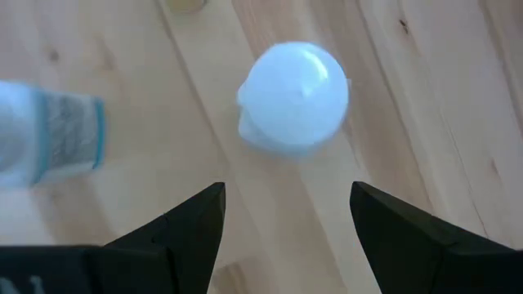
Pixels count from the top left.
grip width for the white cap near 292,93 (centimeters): 4
